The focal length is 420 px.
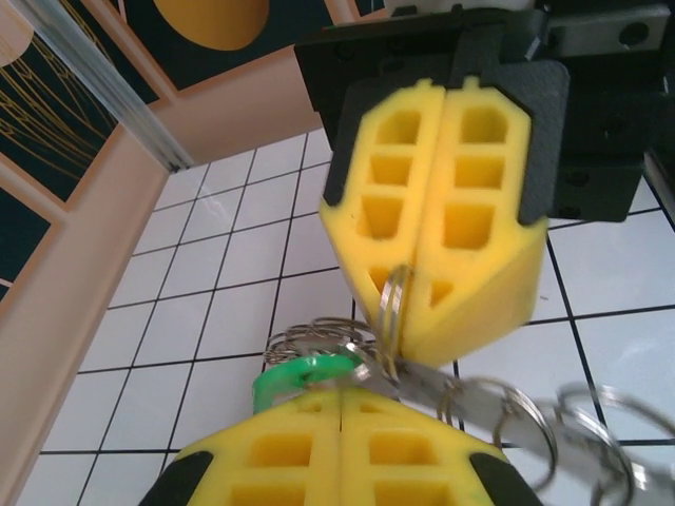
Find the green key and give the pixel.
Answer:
(304,372)

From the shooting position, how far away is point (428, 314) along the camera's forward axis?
3.30 inches

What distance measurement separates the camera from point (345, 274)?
0.10m

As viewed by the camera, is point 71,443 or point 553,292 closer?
point 553,292

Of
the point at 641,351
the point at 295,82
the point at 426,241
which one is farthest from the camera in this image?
the point at 295,82

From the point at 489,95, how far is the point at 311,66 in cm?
5.9

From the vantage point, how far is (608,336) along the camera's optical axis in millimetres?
332

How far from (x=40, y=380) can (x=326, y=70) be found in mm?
619

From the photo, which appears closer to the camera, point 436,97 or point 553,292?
point 436,97

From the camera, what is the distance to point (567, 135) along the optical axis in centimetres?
12.3

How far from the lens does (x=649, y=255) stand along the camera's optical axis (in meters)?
0.36

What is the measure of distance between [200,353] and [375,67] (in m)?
0.44

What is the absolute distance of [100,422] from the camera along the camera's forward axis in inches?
19.32

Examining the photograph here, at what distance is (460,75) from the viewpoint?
10.0 centimetres

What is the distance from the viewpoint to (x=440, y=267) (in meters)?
0.09

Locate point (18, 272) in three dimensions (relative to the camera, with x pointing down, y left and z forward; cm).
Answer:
(2.3, 42.7, 55.6)

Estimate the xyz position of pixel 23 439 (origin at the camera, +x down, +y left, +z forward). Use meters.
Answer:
(0.230, 0.390, 0.517)

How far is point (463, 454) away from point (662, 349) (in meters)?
0.34
